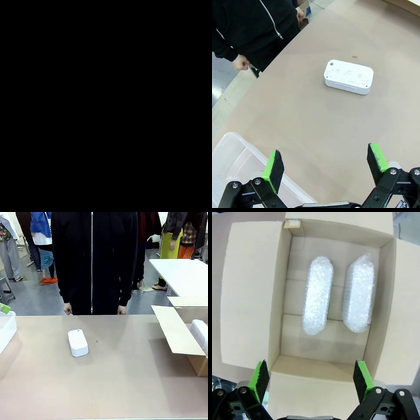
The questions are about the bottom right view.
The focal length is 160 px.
Q1. What depth would a depth sensor at the camera report for the point at (233, 333)?
A1. 0.320 m

Q2. I need to know: is the point at (376, 276) nearer the camera than the open cardboard box at pixel (251, 298) is? True or false?
A2. false

Q3. From the camera, how far is the point at (267, 298)?
A3. 0.315 m

Q4. What is the direct line distance between the open cardboard box at pixel (251, 298) and the point at (376, 276)?
A4. 0.326 m

Q5. What's the straight distance from the point at (347, 323) over to the point at (349, 338)?
A5. 0.100 m

Q6. Which is nearer to the camera, would you say: the point at (349, 338) or the point at (317, 406)?
A6. the point at (317, 406)

